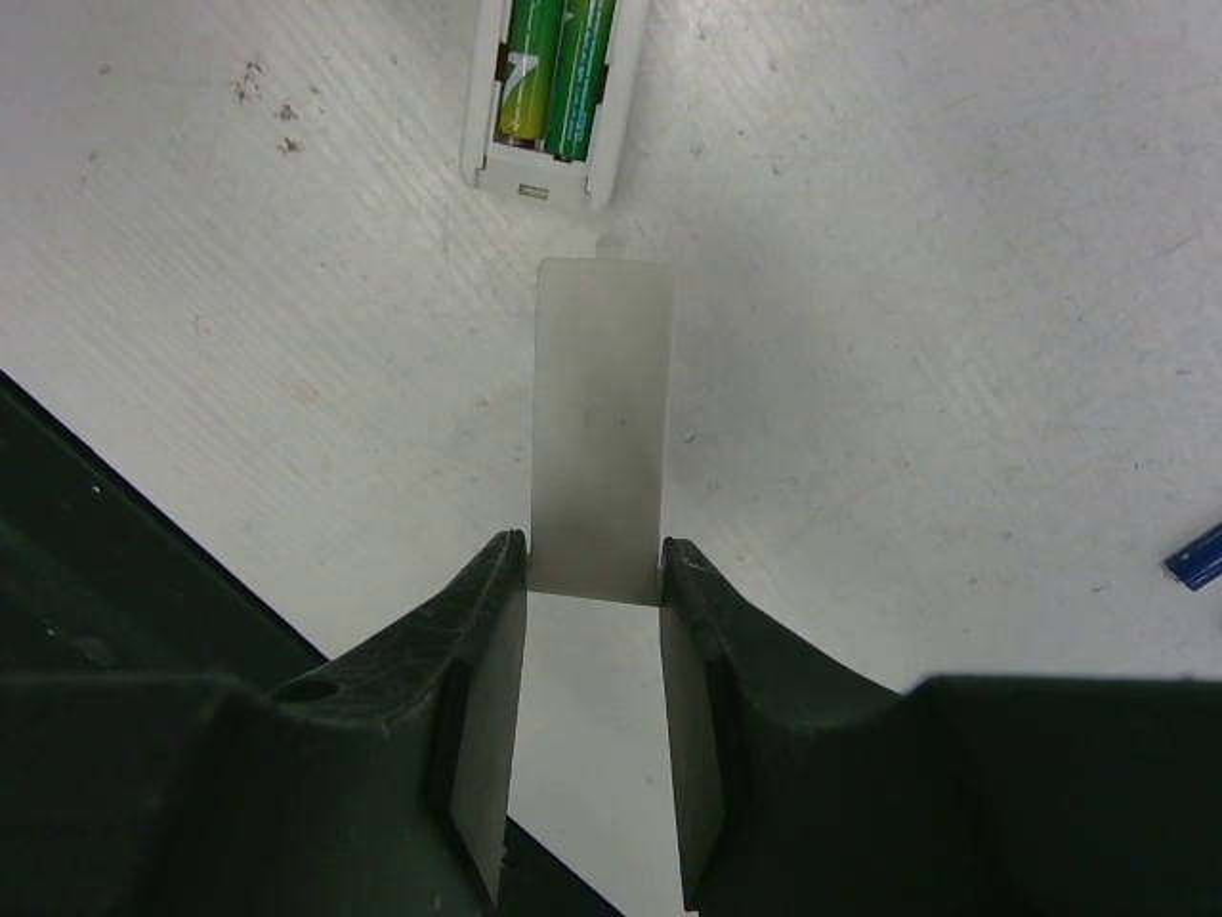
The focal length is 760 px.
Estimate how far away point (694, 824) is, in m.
0.085
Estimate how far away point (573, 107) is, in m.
0.164
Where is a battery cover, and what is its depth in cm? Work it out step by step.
Location: (606, 421)
Edge pixels: (595, 599), (605, 259)
Apparent size = sqrt((605 - 595)^2 + (599 - 259)^2) = 340 px
Physical size: about 6.2 cm
Distance from the camera = focal length * physical size / apparent size = 760 * 6.2 / 340 = 13.9 cm
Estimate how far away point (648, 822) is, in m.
0.290
